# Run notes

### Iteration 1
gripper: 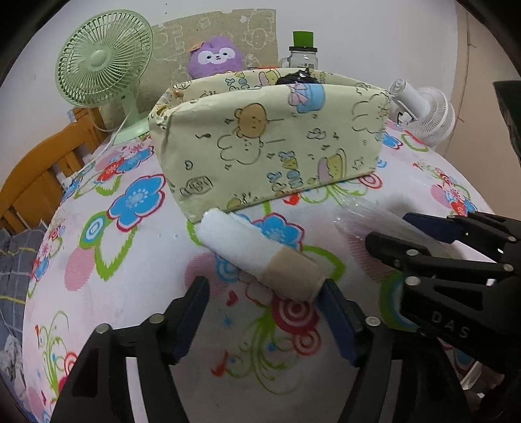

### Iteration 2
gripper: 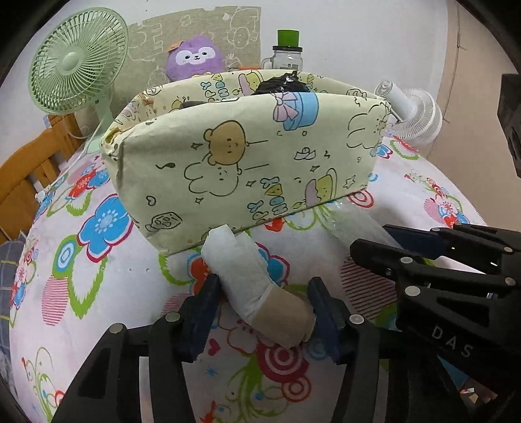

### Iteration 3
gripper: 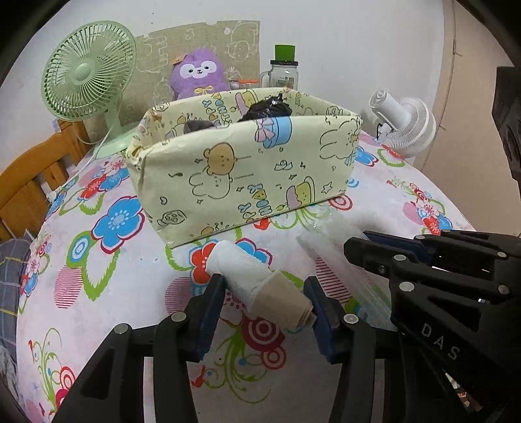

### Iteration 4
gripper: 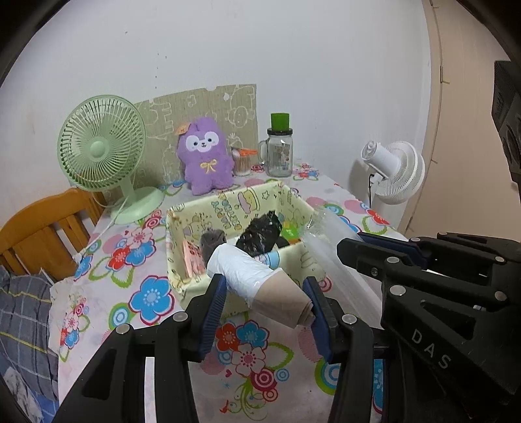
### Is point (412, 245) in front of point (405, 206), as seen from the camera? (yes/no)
yes

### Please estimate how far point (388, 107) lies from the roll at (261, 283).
104.8 cm

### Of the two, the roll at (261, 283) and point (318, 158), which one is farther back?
point (318, 158)

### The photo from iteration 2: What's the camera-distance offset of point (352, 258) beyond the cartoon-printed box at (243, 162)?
2.7 cm

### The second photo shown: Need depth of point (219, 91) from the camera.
18.5 cm

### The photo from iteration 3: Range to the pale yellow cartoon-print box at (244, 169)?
13.6 cm

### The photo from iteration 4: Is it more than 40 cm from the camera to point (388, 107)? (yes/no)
yes

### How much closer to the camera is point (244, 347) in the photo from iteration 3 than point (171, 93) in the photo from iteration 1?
4.6 cm

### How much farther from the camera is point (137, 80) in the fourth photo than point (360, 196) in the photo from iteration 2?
18.4 cm

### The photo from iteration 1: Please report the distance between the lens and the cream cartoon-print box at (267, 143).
12.6 cm

